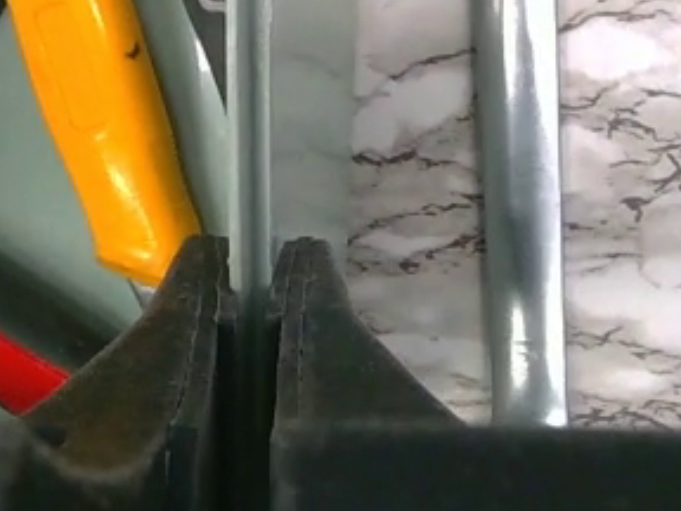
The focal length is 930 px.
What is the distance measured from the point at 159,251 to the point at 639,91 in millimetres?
117

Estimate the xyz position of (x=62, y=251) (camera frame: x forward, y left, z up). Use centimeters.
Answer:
(24.5, 7.4, 0.1)

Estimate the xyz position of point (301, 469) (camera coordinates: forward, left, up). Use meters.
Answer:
(0.034, 0.001, -0.008)

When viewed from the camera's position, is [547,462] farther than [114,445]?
No

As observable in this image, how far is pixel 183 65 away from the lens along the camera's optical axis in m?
0.226

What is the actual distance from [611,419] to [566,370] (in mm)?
15

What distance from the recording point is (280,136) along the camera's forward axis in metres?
0.130

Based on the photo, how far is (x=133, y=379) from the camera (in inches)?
3.55

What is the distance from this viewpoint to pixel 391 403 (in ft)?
0.276

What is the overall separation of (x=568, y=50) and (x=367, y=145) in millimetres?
52

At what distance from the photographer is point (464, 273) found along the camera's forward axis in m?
0.226

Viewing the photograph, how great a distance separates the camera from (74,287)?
246 millimetres

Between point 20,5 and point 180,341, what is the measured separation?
5.63 inches

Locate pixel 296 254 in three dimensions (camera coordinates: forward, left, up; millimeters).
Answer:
(133, 6, 0)

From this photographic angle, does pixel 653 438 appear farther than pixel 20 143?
No

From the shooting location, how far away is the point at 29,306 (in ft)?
0.769

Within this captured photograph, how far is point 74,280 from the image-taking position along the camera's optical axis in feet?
0.806

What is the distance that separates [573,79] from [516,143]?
0.76 inches

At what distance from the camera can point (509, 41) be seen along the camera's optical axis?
20.8 centimetres

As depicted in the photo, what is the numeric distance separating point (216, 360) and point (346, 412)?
0.020 m

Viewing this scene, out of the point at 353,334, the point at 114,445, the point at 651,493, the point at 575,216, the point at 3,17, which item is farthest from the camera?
the point at 3,17

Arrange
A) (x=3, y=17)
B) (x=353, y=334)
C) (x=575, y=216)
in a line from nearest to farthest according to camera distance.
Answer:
(x=353, y=334), (x=575, y=216), (x=3, y=17)

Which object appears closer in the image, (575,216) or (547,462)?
(547,462)
